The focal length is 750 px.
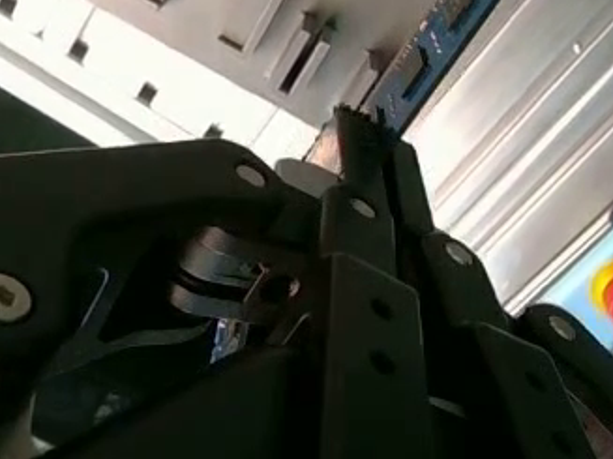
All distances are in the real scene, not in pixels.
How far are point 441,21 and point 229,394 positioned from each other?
0.102m

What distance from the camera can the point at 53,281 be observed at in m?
0.081

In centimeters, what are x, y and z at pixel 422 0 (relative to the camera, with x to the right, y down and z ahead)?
(5.4, -10.6, 34.1)

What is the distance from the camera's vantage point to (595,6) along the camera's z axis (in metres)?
0.342

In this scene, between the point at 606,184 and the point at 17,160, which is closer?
the point at 17,160

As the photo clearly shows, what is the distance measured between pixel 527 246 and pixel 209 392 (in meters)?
0.359

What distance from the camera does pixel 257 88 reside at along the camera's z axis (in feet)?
1.212

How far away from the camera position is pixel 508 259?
1.373ft

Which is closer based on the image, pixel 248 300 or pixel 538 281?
pixel 248 300

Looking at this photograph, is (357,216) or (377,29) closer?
(357,216)

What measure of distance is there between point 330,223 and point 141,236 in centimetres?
3.0

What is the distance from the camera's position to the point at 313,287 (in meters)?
0.103

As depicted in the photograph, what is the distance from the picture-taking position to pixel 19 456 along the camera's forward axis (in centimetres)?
7.5

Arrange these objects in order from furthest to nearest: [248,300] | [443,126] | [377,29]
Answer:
[443,126] > [377,29] > [248,300]

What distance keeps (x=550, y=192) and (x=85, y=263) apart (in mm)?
340

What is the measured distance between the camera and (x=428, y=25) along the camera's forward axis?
15.7cm

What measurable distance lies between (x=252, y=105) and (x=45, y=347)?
0.316 metres

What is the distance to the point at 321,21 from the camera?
349 mm

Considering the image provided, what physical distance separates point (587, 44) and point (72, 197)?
317mm

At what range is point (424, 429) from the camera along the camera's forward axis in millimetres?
82

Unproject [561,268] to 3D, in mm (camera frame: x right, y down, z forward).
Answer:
(144, 22, 420)

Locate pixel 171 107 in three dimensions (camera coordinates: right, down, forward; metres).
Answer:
(-0.070, -0.063, 0.385)

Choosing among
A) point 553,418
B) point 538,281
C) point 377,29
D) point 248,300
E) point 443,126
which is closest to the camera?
point 553,418
